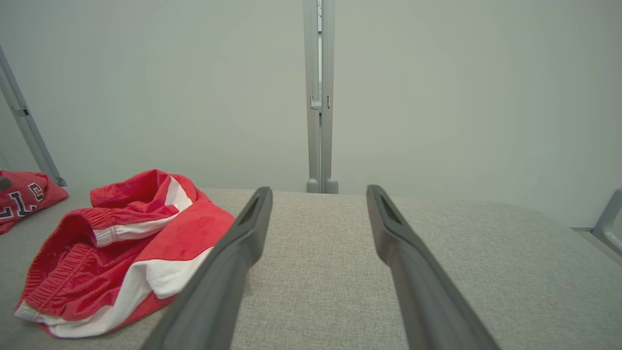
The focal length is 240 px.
what is distance of the point at 549,98 to the camera
Use centimetres.
56 cm
Answer this for the image: the point at 108,76 closer to the camera than the shorts located at 122,252?
no
So how far away from us is the point at 141,318 in this picture (centimetres)?
21 cm
At what distance from the camera does the point at 120,229 appear (centimetres)?
24 cm
From this vantage point, how far off is the point at 489,301 (centimetres)?
23 cm
what's the real distance the point at 120,229 to the shorts located at 122,252
Use centimetres.
3 cm
What's the distance between the point at 549,98 and the point at 383,54 (centimetres)?
42 cm
Quick one: depth of the point at 383,54 (centimetres)?
58 cm
